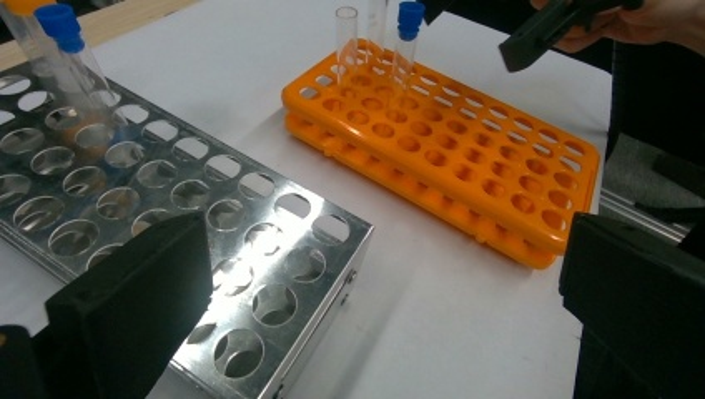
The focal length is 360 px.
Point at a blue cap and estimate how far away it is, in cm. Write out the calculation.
Location: (57, 30)
Edges: (49, 34), (77, 20)
Size in pixels = sqrt((77 - 49)^2 + (34 - 20)^2) = 31 px
Physical size ≈ 1.5 cm
Distance from the camera = focal length * physical size / size in pixels = 360 * 1.5 / 31 = 17.4 cm
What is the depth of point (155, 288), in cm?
6.7
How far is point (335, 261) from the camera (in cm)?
17.3
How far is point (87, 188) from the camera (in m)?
0.177
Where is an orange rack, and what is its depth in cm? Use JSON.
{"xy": [488, 167], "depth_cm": 26.4}
